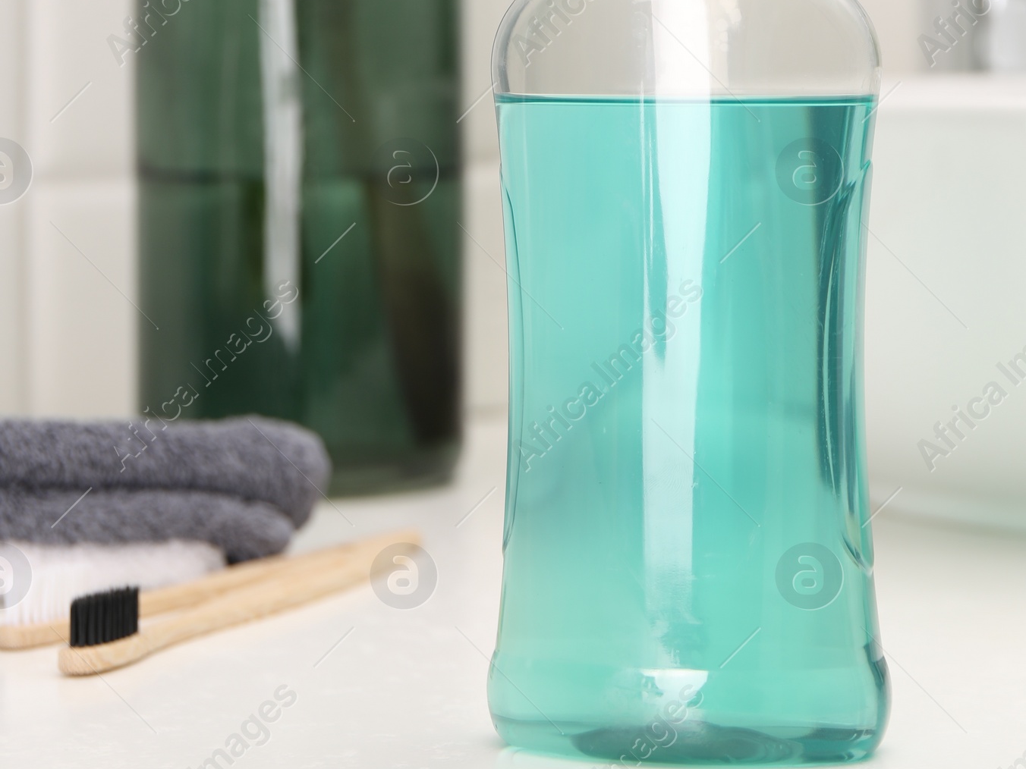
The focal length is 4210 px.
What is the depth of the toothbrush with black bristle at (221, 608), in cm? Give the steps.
Edges: (58, 663), (418, 540)
Real size ≈ 8.1 cm
Apparent size = √((418 − 58)² + (663 − 540)²) = 380 px
Distance = focal length × real size ÷ apparent size = 4210 × 8.1 ÷ 380 = 89.7 cm
